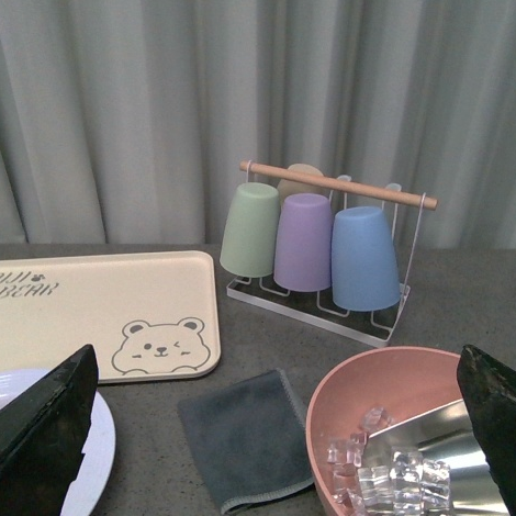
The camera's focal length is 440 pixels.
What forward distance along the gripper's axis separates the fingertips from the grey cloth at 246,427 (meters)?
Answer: Around 0.213m forward.
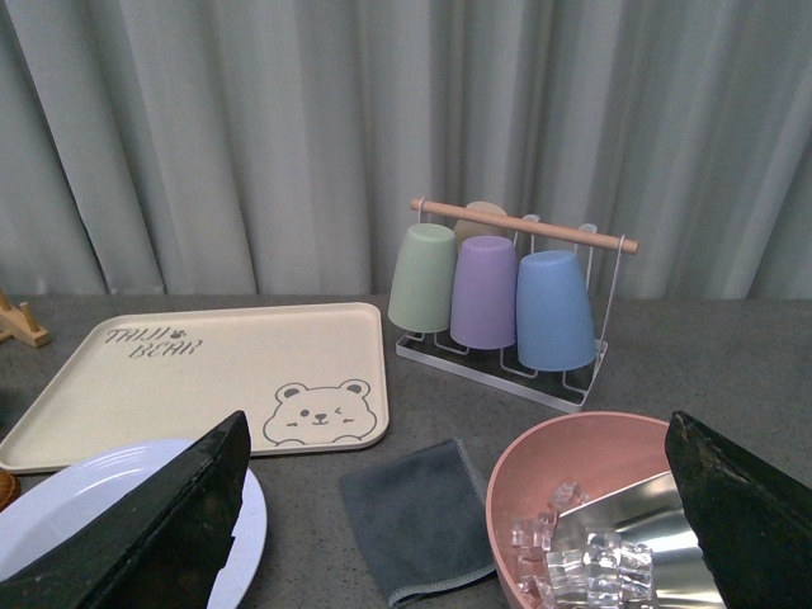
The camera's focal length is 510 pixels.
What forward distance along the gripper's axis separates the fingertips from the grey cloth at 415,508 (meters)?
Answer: Around 0.211m forward.
